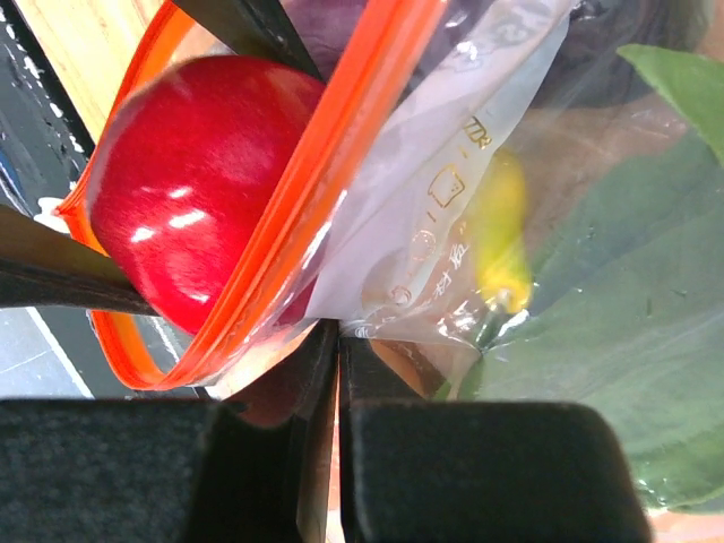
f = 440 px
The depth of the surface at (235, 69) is 4.3 inches.
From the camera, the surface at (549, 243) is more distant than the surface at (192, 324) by 1.5 inches.
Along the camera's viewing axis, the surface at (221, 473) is 1.4 inches out.
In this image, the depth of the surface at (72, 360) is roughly 12.3 inches.
